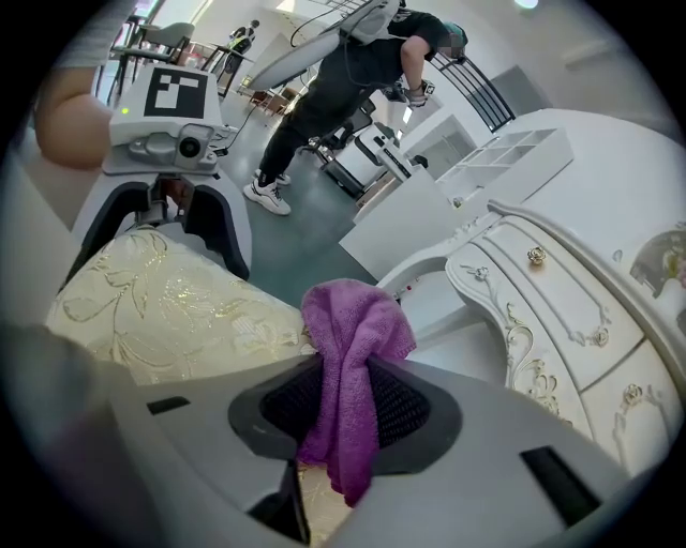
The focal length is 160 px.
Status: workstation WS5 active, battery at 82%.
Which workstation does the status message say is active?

WS5

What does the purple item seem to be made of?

Soft, fuzzy towel-like fabric

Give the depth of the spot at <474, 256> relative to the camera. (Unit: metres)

0.298 m

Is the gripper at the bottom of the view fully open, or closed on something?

Closed on something

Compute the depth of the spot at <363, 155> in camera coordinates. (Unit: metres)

1.931 m

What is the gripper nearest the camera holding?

A purple cloth

